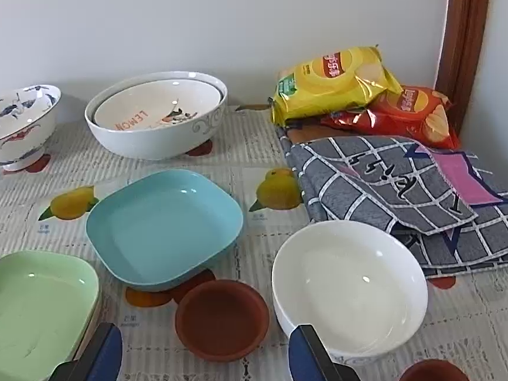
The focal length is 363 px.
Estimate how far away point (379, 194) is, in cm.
33.0
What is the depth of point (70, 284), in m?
0.322
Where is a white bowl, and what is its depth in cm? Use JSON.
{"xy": [348, 286], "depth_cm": 28.2}
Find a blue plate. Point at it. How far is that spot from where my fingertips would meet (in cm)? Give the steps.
Where the fingertips would meet: at (209, 339), depth ~ 12.9 cm
Blue plate: at (164, 227), depth ~ 37.2 cm
Ahead = object depth - fingertip depth = 37.2 - 12.9 = 24.3 cm
Right of the fingertips ~ -4.4 cm
Down from the fingertips ~ -4.9 cm
Total distance = sqrt(ahead**2 + right**2 + down**2) = sqrt(24.3**2 + (-4.4)**2 + (-4.9)**2) = 25.2 cm
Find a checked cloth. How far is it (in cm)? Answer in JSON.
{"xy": [404, 192], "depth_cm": 34.6}
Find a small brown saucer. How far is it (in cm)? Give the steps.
Location: (222, 318)
Opposite edges: (174, 321), (269, 321)
Size in pixels = 269 - 174 = 95 px
True size ~ 7.2 cm
Distance = focal length * true size / size in pixels = 363 * 7.2 / 95 = 27.5 cm
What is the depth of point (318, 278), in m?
0.286
